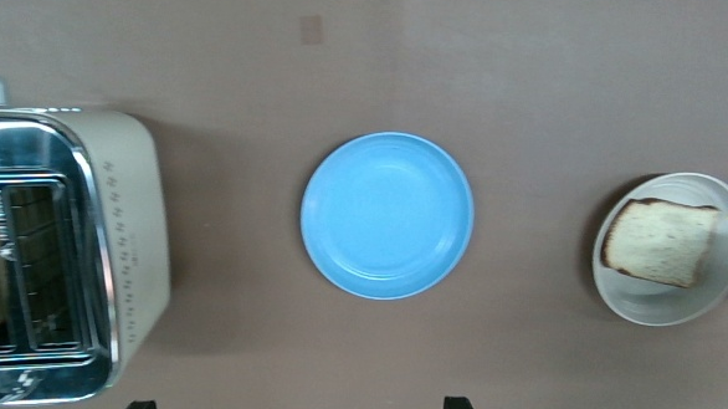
Would the toaster survive a crop that discards the left half of the image?
No
Which half of the photo would a careless crop have to discard to lose the toaster, left or right?
Left
